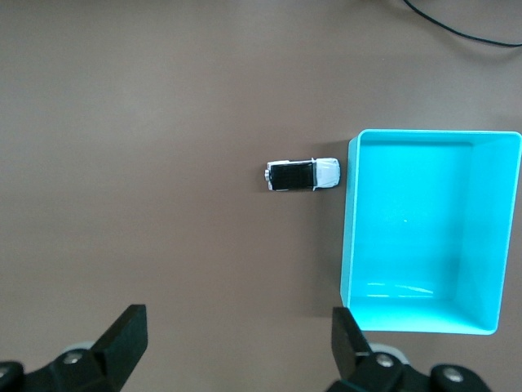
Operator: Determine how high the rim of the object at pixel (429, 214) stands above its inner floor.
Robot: 9.8 centimetres
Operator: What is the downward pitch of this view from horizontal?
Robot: 82°
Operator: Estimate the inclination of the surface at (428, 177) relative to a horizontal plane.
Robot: 1°
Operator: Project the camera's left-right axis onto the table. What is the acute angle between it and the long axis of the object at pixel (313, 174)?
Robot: 4°
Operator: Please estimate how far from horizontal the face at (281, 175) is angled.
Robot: 3°
